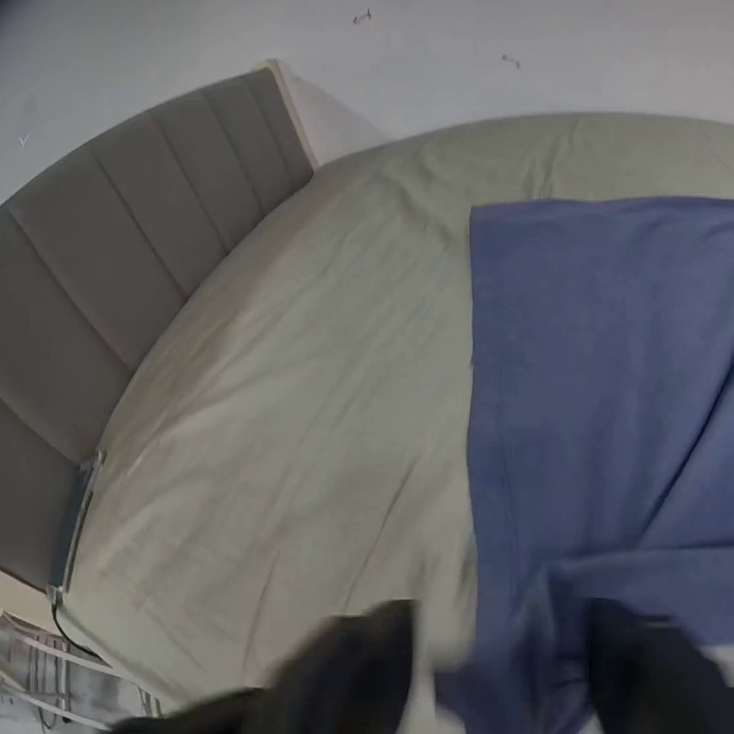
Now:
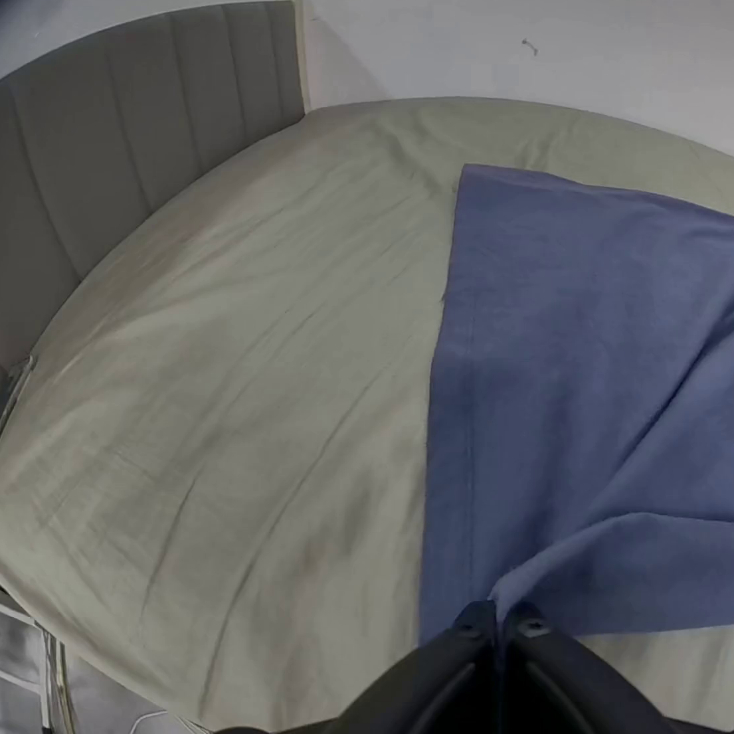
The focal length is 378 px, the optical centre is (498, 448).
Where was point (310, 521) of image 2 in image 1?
[378, 594]
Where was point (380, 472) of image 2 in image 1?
[433, 544]
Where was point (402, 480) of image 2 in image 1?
[453, 549]
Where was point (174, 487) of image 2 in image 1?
[256, 571]
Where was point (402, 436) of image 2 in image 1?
[448, 507]
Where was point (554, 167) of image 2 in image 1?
[561, 188]
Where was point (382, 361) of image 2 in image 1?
[423, 436]
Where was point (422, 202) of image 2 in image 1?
[438, 258]
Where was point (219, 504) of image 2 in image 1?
[298, 584]
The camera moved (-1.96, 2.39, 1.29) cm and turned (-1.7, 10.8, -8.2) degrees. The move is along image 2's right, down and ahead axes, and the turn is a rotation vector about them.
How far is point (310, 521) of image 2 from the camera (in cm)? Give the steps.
Same point in image 1: (378, 594)
Lens distortion: too large to triangulate
Estimated depth ≈ 14.1 cm
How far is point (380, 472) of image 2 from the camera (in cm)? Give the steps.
Same point in image 1: (433, 544)
Lens distortion: small
With the camera's turn undone = (433, 544) rotated by (1.7, -10.8, 8.2) degrees = (344, 521)
Parallax in y = 521 − 472 = 49 px
Pixels from centre = 521 − 448 = 73 px
Depth = (focal length × move down − pixels from centre × move ahead) / parallax = (378 × 2.39 − 73 × 1.29) / 49 = (903.42 − 94.17) / 49 = 809.25 / 49 = 16.5 cm
